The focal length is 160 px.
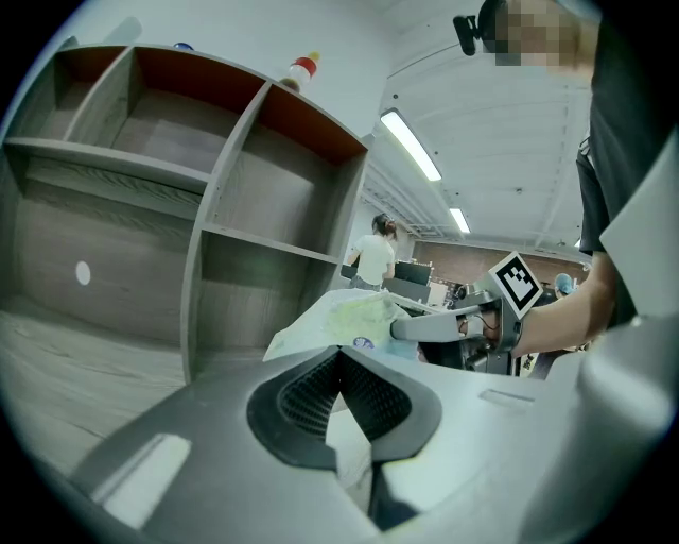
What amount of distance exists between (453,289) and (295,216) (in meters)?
2.363

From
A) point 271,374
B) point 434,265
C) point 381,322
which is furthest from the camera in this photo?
point 434,265

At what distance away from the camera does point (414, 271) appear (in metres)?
2.272

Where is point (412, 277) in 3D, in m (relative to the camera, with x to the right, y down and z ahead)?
(1.093, 0.122, 2.268)

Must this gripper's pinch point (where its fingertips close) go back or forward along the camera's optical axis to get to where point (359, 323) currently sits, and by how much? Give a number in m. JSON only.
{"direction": "forward", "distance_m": 0.048}

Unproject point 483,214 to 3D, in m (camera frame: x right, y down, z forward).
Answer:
(3.103, -1.199, 2.656)

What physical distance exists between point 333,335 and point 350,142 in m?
0.388

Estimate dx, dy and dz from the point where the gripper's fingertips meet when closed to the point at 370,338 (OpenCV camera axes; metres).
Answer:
(0.025, 0.019, 0.048)

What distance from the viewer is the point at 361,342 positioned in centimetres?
15.0

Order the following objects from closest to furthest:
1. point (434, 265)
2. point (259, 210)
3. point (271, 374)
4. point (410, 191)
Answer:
point (271, 374) < point (259, 210) < point (410, 191) < point (434, 265)

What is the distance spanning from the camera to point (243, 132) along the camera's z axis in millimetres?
198

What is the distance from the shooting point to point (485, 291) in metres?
0.154

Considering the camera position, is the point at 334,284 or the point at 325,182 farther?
the point at 325,182

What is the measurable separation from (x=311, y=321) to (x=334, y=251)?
0.713 feet

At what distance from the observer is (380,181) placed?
281.6cm

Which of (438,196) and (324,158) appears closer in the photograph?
(324,158)

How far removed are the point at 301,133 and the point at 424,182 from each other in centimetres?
309.2

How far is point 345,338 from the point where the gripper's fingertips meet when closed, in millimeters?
39

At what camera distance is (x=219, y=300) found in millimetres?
306

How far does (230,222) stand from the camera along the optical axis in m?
0.292

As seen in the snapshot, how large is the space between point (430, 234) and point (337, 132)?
5.372 meters

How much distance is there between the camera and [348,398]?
8.5 centimetres

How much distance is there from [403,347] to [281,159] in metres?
0.448

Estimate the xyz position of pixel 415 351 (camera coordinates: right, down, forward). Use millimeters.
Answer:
(97, 103, 179)

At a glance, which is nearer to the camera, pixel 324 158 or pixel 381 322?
pixel 381 322

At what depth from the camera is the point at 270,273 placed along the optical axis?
0.371 m

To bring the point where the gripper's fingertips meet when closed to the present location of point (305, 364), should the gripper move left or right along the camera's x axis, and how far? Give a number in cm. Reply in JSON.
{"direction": "left", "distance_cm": 2.5}
